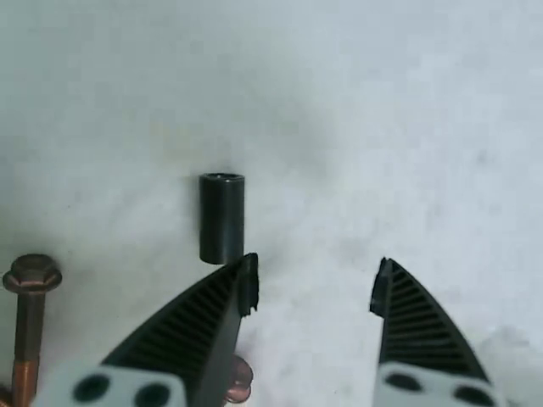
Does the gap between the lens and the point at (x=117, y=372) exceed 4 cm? yes
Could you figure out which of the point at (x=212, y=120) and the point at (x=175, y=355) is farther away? point at (x=212, y=120)
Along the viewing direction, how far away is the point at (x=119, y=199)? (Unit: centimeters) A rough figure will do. 16
